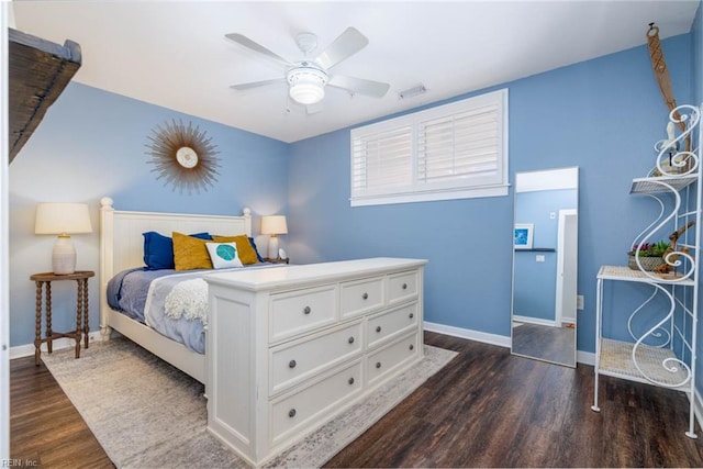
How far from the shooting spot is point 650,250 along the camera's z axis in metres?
2.08

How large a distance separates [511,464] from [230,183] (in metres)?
4.14

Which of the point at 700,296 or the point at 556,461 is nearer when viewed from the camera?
the point at 556,461

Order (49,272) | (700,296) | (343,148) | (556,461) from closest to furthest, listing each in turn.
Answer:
(556,461) → (700,296) → (49,272) → (343,148)

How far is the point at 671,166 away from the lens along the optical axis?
2.10 metres

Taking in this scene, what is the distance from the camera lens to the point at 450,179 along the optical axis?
136 inches

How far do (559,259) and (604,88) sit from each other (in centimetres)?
144

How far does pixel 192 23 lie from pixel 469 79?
7.71 feet

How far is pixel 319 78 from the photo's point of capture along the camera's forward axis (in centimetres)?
223

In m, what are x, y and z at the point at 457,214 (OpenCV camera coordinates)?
(1.12, -0.21, 3.44)

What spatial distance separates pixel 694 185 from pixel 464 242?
1704 mm

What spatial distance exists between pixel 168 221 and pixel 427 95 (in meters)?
3.20

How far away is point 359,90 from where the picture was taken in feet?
8.01

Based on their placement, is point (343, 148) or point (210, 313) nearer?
point (210, 313)

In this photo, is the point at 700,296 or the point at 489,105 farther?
the point at 489,105

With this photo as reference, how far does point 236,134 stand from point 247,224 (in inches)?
48.9

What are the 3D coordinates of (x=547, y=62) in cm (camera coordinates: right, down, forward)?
(166, -146, 275)

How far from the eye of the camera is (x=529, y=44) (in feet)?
8.20

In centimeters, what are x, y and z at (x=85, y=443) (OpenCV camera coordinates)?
(-138, 108, 168)

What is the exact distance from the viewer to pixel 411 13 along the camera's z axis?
2.16m

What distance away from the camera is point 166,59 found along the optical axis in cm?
272

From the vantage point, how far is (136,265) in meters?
3.50

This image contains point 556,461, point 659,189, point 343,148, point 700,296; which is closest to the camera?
point 556,461
